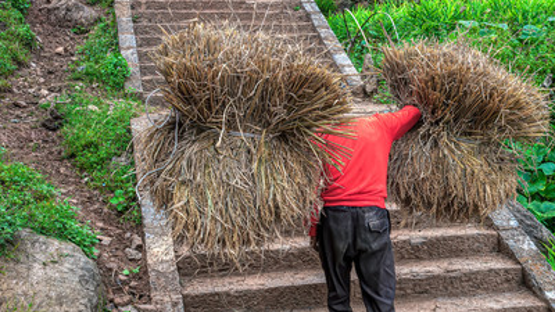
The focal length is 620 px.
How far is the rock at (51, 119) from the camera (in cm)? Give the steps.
Endpoints: (57, 104), (45, 128)
True size ~ 24.9 cm
Apparent size = sqrt((57 - 45)**2 + (128 - 104)**2) = 27 px
Distance = focal length * true size / apparent size = 620 * 24.9 / 27 = 571.8 cm
